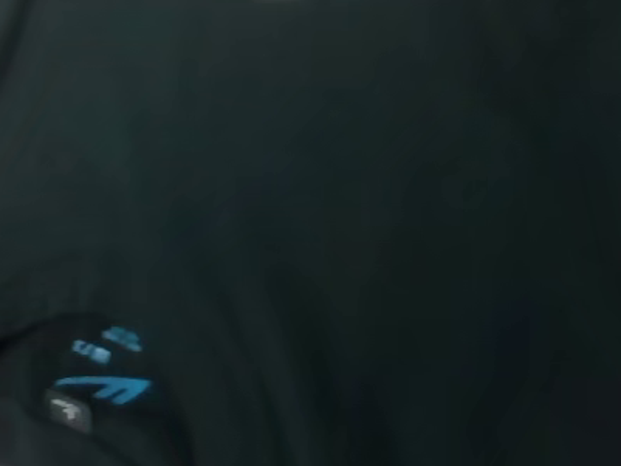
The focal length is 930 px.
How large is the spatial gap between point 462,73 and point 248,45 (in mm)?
85

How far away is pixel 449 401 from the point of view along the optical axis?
23.1 cm

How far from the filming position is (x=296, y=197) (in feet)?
0.914

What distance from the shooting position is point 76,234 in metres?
0.340

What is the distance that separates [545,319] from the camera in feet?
0.726

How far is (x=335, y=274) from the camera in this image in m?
0.263

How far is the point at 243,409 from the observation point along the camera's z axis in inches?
10.65

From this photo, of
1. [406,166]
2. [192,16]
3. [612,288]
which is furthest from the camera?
[192,16]

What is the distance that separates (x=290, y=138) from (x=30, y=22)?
0.523ft

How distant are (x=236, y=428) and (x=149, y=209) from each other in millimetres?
86

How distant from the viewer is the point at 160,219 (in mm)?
314

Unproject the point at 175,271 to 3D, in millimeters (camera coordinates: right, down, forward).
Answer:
(-43, 12, 303)

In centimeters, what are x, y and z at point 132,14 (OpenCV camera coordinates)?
(-6.5, -8.0, 35.3)

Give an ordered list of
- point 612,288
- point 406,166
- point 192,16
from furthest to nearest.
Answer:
point 192,16
point 406,166
point 612,288

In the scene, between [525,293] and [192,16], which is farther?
[192,16]

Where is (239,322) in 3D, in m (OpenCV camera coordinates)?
(-0.021, 0.027, 0.280)

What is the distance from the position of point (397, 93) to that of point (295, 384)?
87mm

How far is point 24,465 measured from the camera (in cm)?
32.4

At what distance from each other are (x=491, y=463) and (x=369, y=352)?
4.6 centimetres

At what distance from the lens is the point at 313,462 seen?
251mm

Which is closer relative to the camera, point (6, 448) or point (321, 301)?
point (321, 301)

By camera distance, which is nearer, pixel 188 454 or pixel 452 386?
pixel 452 386

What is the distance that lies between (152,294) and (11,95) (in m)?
0.128
